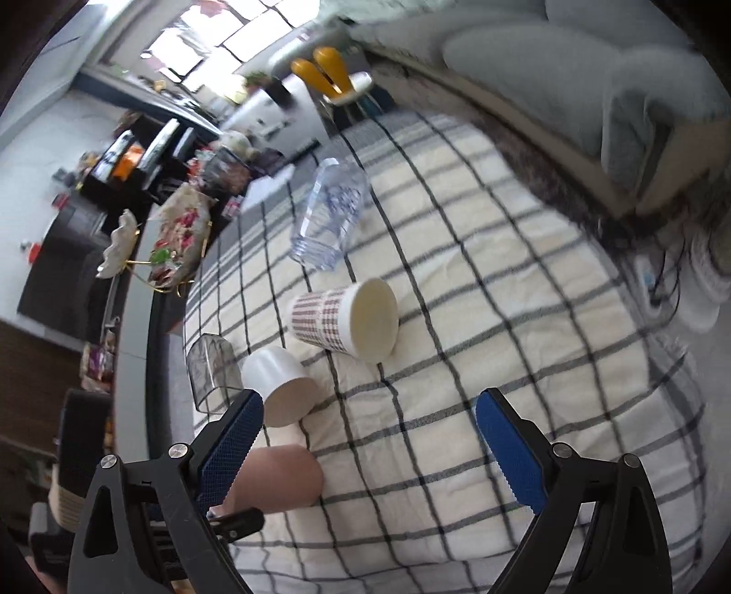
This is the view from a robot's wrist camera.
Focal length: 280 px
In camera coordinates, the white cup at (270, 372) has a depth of 9.5in.
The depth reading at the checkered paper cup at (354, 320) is 8.4in.
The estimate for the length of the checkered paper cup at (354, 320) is 3.8in.
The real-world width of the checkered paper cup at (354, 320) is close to 2.2in.
